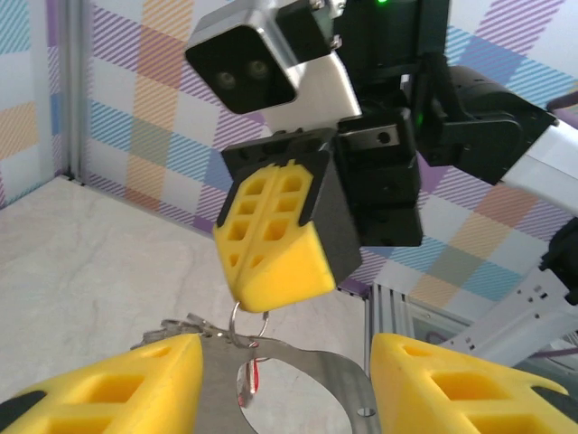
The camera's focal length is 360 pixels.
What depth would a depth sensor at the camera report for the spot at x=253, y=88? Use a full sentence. By my estimate, the spot at x=253, y=88 is 6.3 inches from the camera.
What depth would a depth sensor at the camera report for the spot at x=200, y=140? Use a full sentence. By my estimate, the spot at x=200, y=140 is 28.5 inches from the camera.
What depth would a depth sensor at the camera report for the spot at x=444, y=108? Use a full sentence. By my estimate, the spot at x=444, y=108 is 8.7 inches from the camera.
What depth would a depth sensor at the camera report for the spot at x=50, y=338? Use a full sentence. By my estimate, the spot at x=50, y=338 is 19.1 inches from the camera.
